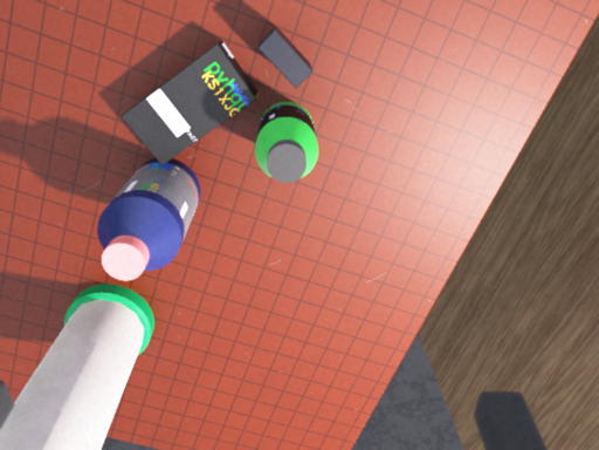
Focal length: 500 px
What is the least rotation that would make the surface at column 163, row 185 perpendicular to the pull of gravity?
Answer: About 90°
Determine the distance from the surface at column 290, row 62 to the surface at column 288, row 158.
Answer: About 8.0 cm
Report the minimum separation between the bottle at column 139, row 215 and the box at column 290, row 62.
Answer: About 13.0 cm
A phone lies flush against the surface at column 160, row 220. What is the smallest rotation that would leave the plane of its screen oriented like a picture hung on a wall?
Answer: About 34°
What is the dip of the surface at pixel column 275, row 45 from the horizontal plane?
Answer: About 0°
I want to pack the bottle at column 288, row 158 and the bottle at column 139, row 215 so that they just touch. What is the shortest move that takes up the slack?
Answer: About 7.3 cm
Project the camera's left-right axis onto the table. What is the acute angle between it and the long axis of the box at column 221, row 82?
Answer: About 34°
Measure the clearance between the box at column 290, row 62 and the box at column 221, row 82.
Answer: About 2.7 cm
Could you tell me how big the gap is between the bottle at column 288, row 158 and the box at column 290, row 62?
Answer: About 2.1 cm
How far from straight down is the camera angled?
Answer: About 25°
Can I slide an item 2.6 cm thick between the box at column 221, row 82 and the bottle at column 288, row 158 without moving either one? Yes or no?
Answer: No
